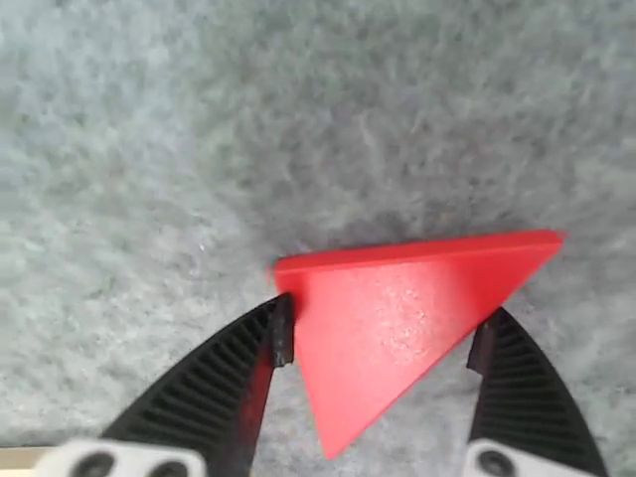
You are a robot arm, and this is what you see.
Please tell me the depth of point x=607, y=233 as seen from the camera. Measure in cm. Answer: 11.2
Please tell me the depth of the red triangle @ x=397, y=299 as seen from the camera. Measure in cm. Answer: 10.8
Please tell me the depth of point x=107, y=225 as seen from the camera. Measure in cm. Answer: 11.7
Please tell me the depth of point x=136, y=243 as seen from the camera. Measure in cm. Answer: 11.9
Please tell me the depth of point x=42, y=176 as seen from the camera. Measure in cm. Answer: 11.1
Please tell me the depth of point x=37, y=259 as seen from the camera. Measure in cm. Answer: 12.3
